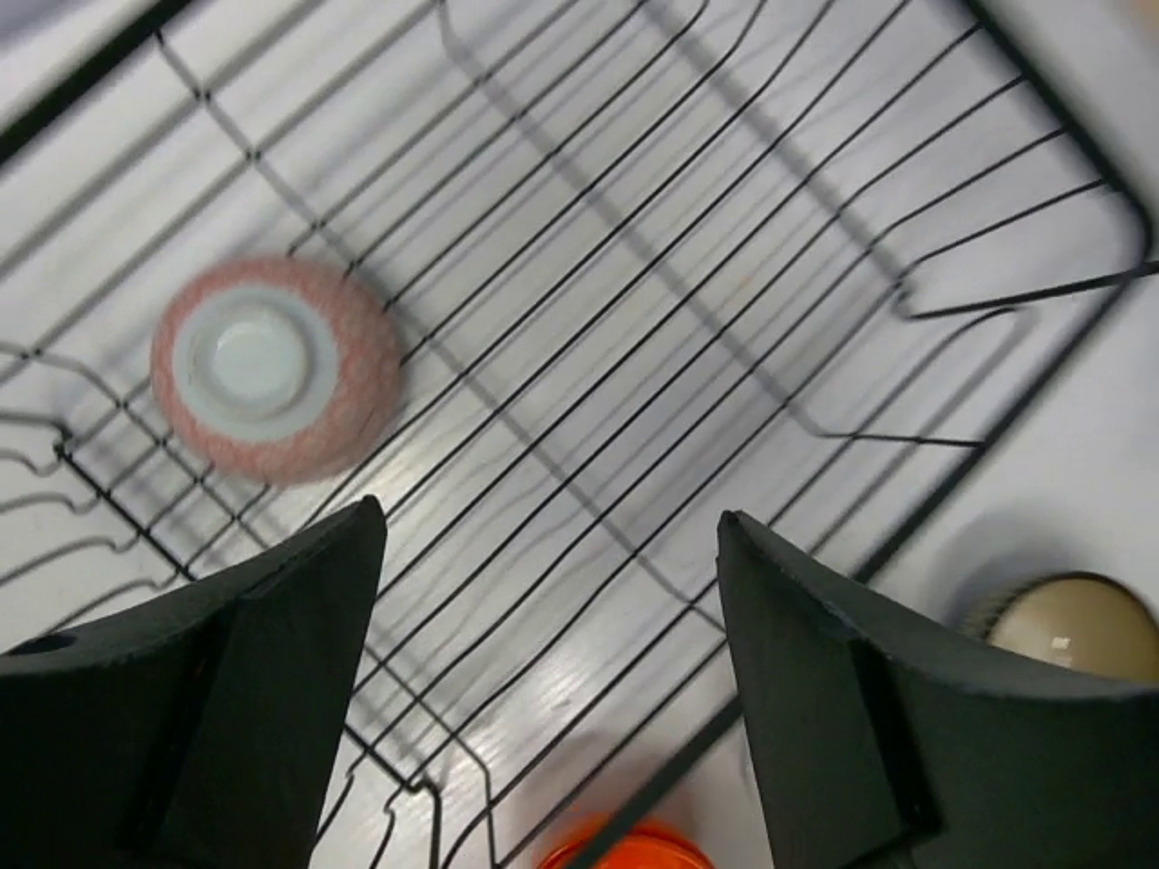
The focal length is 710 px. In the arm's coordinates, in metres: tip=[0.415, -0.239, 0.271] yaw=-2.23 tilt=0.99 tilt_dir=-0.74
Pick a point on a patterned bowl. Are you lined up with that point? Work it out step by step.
Patterned bowl: at (276, 352)
Spot straight below the gripper: (512, 515)
Error right in the image ≈ -0.106 m
Error up in the image ≈ 0.068 m
Image right, in the arm's axes = (cos(yaw), sin(yaw)) = (cos(-2.23), sin(-2.23)) = (-0.612, -0.790)
Image up, in the arm's axes = (-sin(yaw), cos(yaw)) = (0.790, -0.612)
Move = error right × image right + error up × image up = -0.106 × (-0.612, -0.790) + 0.068 × (0.790, -0.612) = (0.119, 0.042) m
Target = tip + move = (0.415, -0.239) + (0.119, 0.042) = (0.534, -0.197) m
Distance to move = √(0.119² + 0.042²) = 0.126 m
Lined up (within 0.02 m)? 0.126 ≥ 0.02, so no
